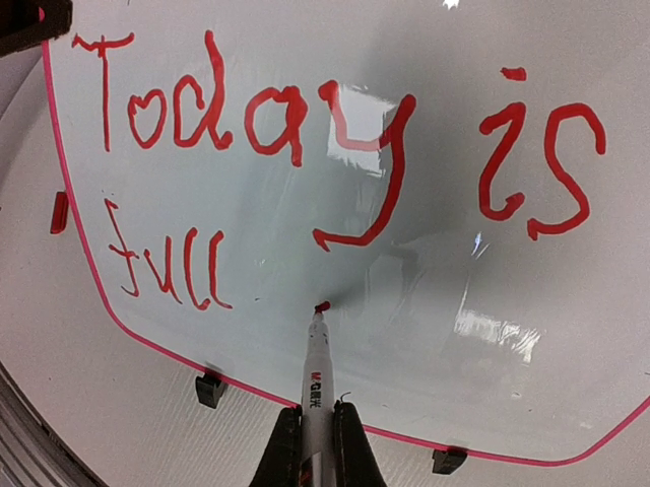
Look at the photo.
[request] Does the gap between the lens and the board near (456, 284) exceed 8 in?
[reply] no
[request] Find the distance between the white marker near (318, 375) and the board near (456, 284). Report lengths in inches.
[reply] 2.4 in
[request] Quick one: the white marker near (318, 375) or the spot at (215, 375), which is farther out from the camera?
[reply] the spot at (215, 375)
[request] How much deeper does the spot at (272, 226) sit in the image than the spot at (346, 170)? Report lengths in inches.
[reply] 0.9 in
[request] Let me check the distance from the spot at (272, 226) to the spot at (346, 170). Report lengths in inches.
[reply] 1.6 in
[request] For this image, determine the depth of the spot at (108, 71). Report lengths in inches.
[reply] 4.8 in
[request] Which is more close to camera, the spot at (39, 285) or the spot at (418, 210)?
[reply] the spot at (418, 210)
